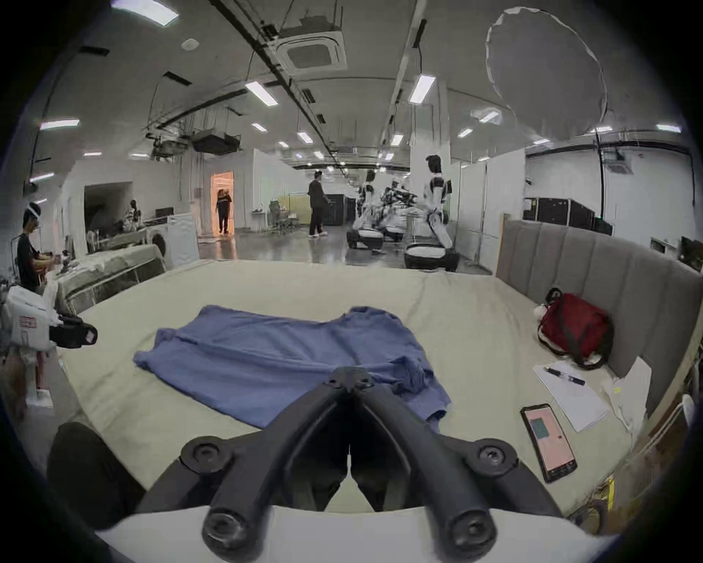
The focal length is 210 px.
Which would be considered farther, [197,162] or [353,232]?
[197,162]

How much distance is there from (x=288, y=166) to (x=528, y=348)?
8744mm

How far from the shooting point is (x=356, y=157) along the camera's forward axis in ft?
24.088

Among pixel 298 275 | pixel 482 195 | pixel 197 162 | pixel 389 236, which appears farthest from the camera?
pixel 197 162

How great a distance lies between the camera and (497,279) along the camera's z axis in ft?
3.222

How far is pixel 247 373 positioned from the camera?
0.345m

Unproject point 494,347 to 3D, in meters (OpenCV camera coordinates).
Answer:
(0.366, 0.168, 0.437)

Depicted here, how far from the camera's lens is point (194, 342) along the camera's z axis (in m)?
0.401

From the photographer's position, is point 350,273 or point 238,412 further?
point 350,273

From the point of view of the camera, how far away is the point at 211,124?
498.6 centimetres

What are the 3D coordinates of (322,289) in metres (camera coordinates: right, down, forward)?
(-0.114, 0.027, 0.795)

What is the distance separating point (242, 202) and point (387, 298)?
7.405 m

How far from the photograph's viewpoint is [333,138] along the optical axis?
7157 mm

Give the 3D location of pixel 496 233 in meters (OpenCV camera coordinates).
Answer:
(2.072, -0.695, 2.455)

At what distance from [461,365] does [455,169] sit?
14.737ft

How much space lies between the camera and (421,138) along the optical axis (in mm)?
4791

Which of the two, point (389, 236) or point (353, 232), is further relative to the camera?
point (389, 236)

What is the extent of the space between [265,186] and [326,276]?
7281 mm

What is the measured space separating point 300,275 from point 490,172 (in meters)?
3.246

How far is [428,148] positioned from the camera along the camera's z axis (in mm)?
4854

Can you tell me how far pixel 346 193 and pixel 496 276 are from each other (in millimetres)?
7217

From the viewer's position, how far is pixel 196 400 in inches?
10.14

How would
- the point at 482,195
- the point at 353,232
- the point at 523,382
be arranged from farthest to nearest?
the point at 353,232 → the point at 482,195 → the point at 523,382
